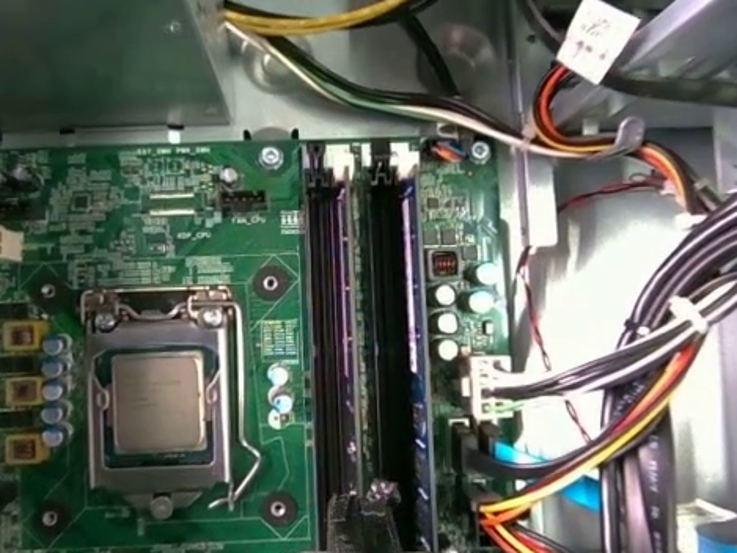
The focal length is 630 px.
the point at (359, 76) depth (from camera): 9 in
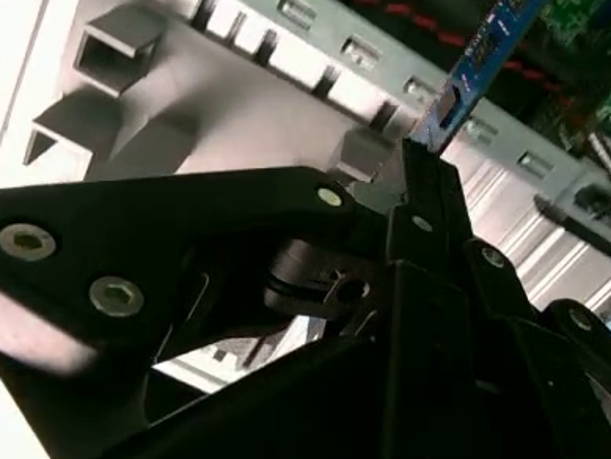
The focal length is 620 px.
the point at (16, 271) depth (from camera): 3 in
